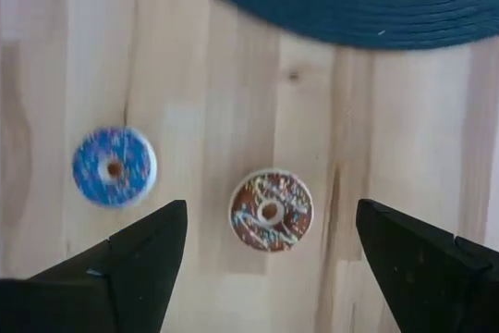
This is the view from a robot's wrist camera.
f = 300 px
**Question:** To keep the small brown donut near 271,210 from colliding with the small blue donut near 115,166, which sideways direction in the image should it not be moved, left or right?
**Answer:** left

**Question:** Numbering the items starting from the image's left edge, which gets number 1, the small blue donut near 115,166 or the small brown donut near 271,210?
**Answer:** the small blue donut

